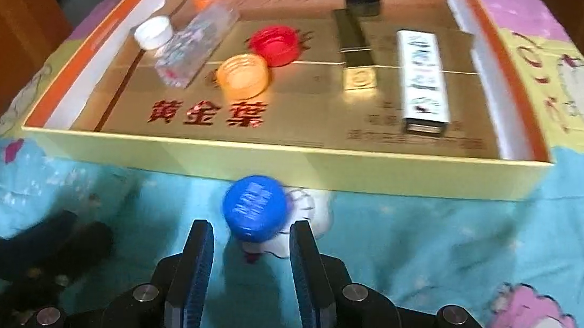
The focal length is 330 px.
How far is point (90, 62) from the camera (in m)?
0.239
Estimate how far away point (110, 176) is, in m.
0.183
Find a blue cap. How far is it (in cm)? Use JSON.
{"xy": [255, 201], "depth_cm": 14.2}
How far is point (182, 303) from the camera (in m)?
0.075
